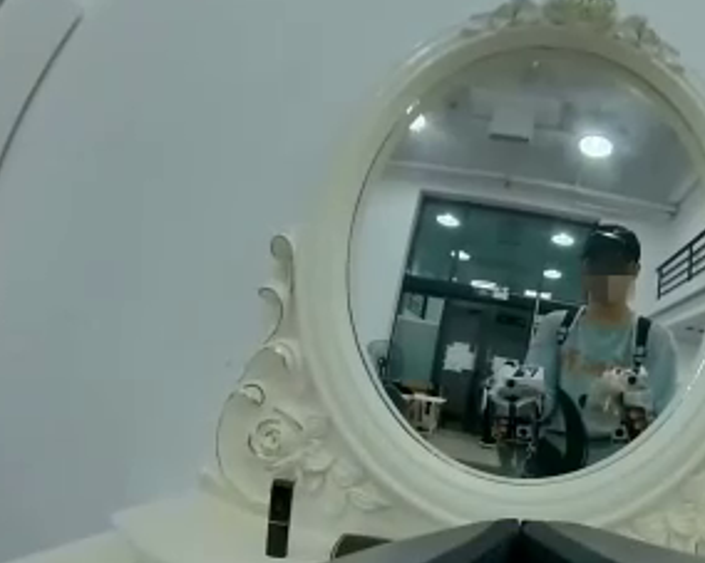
pixel (673, 127) distance to camera: 14.5 in
pixel (423, 447) distance to camera: 14.8 in
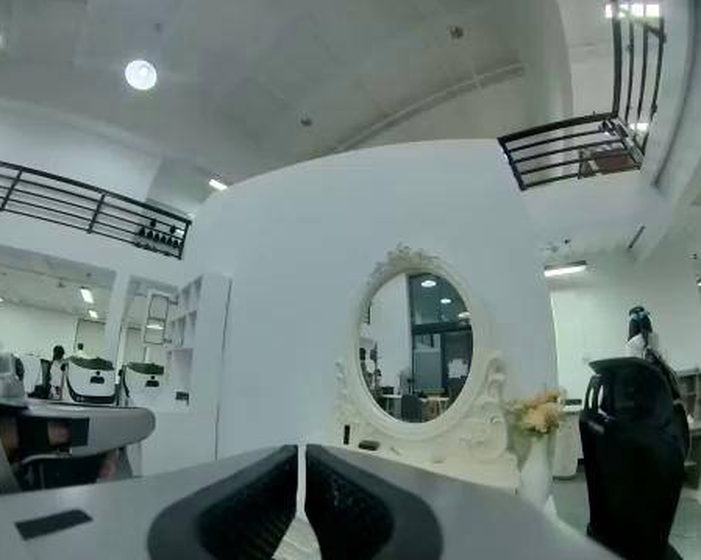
pixel (322, 347) distance to camera: 42.9 in
pixel (515, 297) distance to camera: 28.3 in
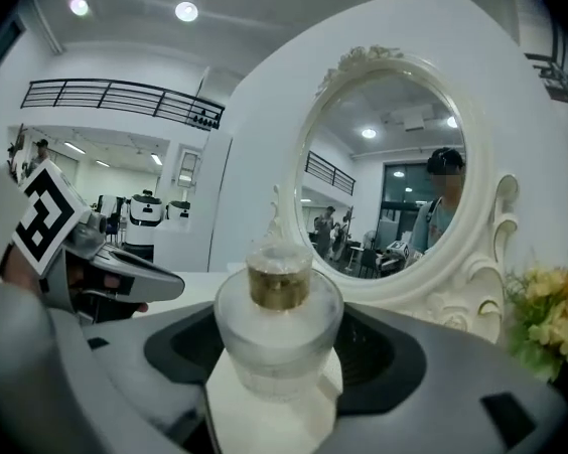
pixel (213, 208) distance to camera: 60.7 in
pixel (394, 275) distance to camera: 9.0 in
